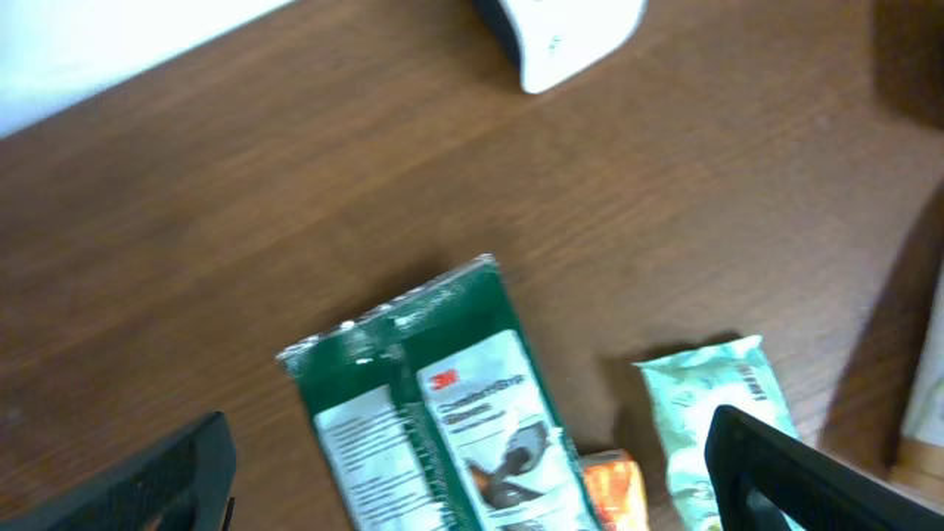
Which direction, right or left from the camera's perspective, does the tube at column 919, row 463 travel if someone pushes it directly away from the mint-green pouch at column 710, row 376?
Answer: Right.
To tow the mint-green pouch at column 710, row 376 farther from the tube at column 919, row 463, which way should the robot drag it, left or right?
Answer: Left.
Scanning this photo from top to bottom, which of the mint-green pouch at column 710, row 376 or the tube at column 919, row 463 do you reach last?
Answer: The tube.
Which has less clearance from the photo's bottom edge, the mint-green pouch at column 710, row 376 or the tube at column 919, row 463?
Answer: The tube.
